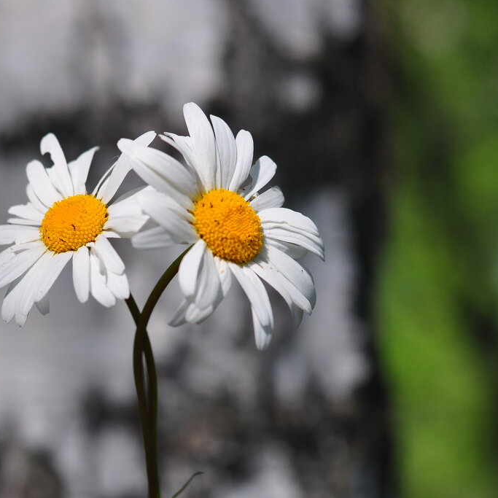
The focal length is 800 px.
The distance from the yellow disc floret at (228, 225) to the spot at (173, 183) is 1.6 cm.
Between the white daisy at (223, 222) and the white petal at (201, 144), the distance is 1.9 cm.
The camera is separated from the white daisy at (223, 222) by 18.2 cm.
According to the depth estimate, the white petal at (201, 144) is 18.7 cm from the camera.
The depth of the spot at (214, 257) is 18.2 cm.
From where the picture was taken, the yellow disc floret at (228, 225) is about 18.2 cm away.
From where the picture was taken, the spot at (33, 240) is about 18.9 cm away.
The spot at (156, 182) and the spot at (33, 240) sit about 3.5 cm from each other.
